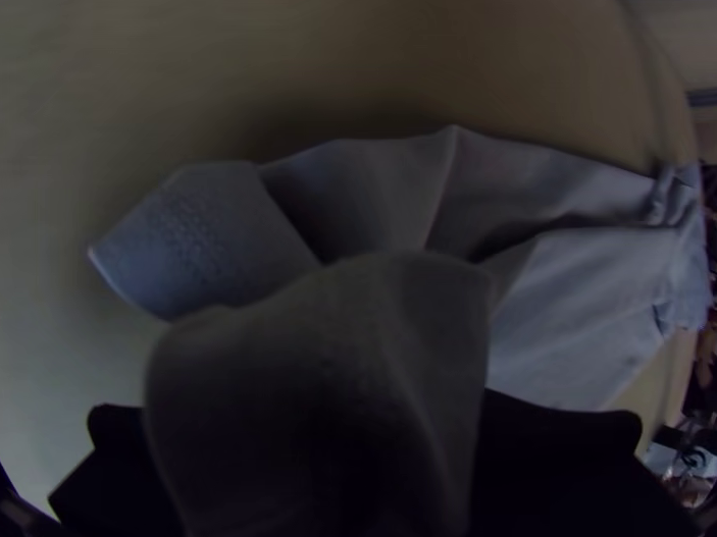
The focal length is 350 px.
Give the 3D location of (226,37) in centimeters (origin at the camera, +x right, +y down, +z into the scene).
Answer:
(-4.2, -7.4, 9.0)

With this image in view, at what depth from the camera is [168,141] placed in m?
0.086

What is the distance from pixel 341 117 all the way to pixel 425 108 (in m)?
0.037

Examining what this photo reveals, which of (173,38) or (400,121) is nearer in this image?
(173,38)

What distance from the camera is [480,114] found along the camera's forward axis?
0.140m

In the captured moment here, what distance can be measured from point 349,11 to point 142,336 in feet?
0.435

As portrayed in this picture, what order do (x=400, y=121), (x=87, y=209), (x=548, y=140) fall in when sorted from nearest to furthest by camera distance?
(x=87, y=209), (x=400, y=121), (x=548, y=140)

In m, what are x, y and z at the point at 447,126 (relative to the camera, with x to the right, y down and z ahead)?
(0.035, -0.057, 0.131)

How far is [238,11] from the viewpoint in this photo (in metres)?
0.090

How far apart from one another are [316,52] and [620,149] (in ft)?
0.837

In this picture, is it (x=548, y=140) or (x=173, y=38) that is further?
(x=548, y=140)

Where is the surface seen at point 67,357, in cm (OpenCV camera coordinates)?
(-8.6, 2.6, 7.5)

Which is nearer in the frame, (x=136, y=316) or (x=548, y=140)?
(x=136, y=316)

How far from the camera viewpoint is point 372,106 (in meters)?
0.115

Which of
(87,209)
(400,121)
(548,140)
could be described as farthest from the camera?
(548,140)

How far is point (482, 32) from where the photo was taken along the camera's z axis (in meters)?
0.142

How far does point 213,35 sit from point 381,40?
0.205 ft

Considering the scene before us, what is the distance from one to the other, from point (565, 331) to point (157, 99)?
0.202 meters

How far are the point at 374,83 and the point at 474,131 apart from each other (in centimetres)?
4.7

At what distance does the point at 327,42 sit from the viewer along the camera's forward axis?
0.105m

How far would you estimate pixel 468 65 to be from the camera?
13.6cm

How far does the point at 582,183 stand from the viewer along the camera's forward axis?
0.158 metres

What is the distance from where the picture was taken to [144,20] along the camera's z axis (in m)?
0.076
